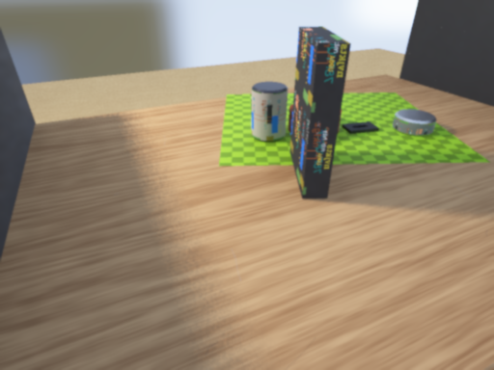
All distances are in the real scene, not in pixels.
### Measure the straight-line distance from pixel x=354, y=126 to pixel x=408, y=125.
Approx. 11.1 centimetres

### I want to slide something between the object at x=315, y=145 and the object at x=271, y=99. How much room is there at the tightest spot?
Approx. 5.2 centimetres

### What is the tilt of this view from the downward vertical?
Approx. 58°

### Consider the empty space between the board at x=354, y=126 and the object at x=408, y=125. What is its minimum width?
Approx. 3.7 centimetres

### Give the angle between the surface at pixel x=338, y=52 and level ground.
Approx. 90°

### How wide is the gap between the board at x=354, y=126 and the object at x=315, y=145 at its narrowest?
Approx. 13.6 centimetres

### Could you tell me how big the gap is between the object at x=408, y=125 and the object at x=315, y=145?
Approx. 23.3 centimetres

